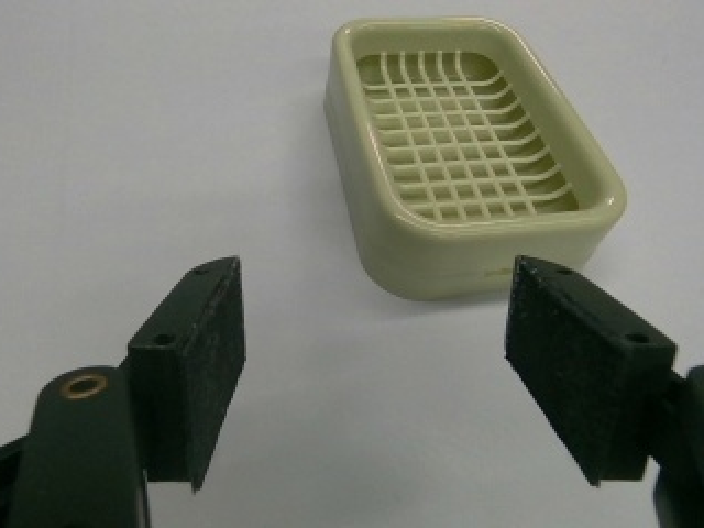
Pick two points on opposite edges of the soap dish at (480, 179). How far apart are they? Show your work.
Real size ≈ 9.0 cm
Edges: (342, 174), (580, 120)
Apparent size = sqrt((580 - 342)^2 + (174 - 120)^2) = 244 px
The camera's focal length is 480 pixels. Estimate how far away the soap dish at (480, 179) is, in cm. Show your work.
Depth = focal length * real size / apparent size = 480 * 9.0 / 244 = 17.7 cm
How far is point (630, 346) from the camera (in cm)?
6.8
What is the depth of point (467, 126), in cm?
19.3
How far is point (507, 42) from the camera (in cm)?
20.7
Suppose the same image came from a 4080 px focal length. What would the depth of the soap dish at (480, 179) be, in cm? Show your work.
Depth = focal length * real size / apparent size = 4080 * 9.0 / 244 = 150.5 cm
